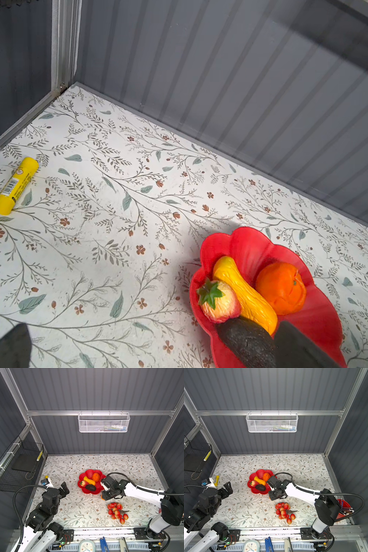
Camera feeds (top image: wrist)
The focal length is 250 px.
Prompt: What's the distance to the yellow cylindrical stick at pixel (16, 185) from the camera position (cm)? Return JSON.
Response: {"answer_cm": 33.8}

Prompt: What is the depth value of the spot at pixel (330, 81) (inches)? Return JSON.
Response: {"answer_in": 22.1}

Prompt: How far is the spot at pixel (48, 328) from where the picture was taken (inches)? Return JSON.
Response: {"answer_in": 10.8}

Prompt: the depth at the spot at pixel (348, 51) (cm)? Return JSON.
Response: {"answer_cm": 52.3}

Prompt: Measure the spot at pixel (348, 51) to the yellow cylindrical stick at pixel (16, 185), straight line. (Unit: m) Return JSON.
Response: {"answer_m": 0.633}

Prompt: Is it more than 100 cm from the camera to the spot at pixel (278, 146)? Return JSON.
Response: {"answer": false}

